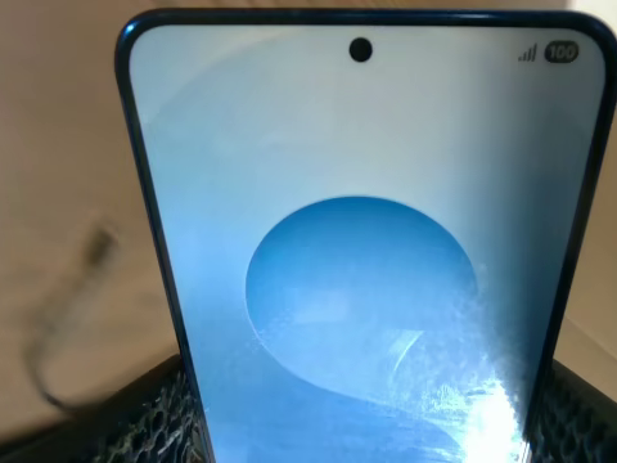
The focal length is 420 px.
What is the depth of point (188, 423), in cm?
8.9
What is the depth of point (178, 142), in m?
0.068
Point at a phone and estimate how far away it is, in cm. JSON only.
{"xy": [369, 143], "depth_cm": 6.7}
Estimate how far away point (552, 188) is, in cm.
6.9
